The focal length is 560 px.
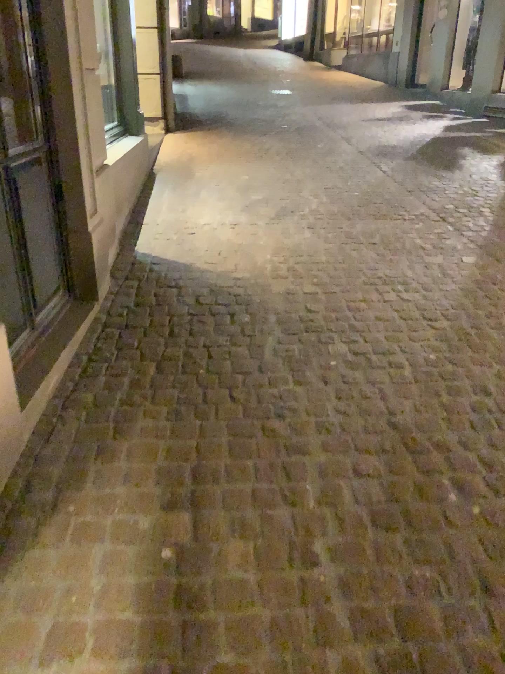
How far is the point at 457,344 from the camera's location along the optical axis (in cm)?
258

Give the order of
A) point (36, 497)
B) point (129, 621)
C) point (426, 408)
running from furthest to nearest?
point (426, 408) → point (36, 497) → point (129, 621)

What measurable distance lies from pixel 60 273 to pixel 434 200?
3304 mm

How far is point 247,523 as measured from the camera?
1.62 m

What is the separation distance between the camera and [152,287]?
3.03 m

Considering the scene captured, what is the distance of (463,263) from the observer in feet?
11.4

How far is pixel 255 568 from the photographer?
1.49 m

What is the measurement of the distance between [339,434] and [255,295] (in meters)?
1.18

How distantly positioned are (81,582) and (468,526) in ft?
3.59

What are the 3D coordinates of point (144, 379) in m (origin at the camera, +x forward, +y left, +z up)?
(2.26, 0.43, -0.20)

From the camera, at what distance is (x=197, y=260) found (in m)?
3.39

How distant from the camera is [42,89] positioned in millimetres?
2311

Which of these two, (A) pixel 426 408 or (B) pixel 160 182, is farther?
(B) pixel 160 182

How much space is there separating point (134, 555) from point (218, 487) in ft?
1.11

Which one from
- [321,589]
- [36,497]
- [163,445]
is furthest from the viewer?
[163,445]

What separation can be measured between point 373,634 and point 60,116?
2324 millimetres

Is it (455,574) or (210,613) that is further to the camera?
(455,574)

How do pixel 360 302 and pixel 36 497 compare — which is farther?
pixel 360 302

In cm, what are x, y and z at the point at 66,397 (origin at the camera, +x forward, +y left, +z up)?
(213, 71, -26)

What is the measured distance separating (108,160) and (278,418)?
2218 millimetres

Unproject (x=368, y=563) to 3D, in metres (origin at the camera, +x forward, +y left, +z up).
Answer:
(1.51, -0.32, -0.63)

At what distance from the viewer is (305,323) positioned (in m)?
2.70

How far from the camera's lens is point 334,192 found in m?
4.79
